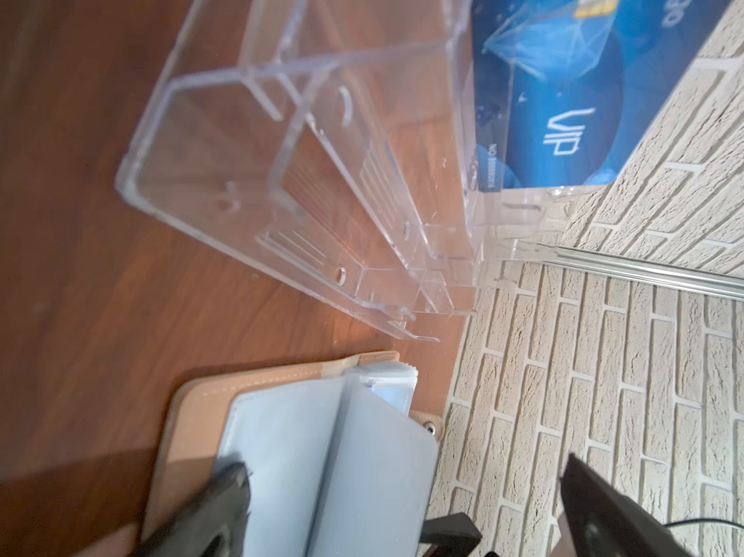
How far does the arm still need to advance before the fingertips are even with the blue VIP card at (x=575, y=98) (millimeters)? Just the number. 44
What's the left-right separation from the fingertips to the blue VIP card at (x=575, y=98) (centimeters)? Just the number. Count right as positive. 5
